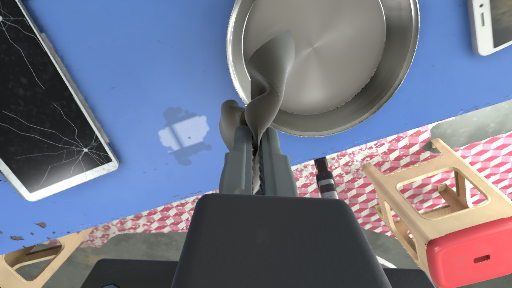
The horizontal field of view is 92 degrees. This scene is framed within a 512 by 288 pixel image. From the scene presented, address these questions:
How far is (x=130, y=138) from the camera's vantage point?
10.86 inches

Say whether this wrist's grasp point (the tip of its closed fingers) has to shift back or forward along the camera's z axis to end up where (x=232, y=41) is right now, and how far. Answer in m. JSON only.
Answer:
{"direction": "forward", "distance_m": 0.029}

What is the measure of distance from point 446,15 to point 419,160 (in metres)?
1.146

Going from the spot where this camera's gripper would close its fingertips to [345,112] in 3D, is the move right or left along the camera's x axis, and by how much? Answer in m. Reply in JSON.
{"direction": "right", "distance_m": 0.086}

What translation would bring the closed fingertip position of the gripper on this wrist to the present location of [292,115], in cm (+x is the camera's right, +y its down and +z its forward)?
(3.7, -2.4, 8.0)

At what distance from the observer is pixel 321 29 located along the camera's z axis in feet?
0.713

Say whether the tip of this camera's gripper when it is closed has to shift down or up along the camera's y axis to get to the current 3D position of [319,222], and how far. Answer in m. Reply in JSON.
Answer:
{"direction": "down", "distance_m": 0.018}

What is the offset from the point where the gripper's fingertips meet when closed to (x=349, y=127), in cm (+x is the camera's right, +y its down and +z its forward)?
(8.6, -1.1, 6.0)

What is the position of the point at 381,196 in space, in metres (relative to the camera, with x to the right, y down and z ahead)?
(0.540, 0.226, 1.074)

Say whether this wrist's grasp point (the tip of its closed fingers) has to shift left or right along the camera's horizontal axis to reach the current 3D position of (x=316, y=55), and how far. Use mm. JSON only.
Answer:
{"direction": "right", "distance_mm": 55}

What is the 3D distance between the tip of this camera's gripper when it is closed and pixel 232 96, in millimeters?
100

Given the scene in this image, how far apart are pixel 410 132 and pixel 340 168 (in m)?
0.340

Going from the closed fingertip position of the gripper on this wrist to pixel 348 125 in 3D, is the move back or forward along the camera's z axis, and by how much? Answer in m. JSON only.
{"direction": "forward", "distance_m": 0.060}

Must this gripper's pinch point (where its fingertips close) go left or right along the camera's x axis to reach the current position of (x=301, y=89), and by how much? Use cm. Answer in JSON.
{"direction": "right", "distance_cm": 4.4}

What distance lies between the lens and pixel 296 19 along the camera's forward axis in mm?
213

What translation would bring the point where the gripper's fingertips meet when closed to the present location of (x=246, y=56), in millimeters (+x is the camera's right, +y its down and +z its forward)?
(-8, -75, 58)

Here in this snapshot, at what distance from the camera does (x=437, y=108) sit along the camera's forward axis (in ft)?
0.865

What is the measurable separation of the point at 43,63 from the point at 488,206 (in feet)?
3.756

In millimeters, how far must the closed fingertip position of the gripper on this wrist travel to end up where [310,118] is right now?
98

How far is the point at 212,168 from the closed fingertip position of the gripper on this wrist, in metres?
0.140
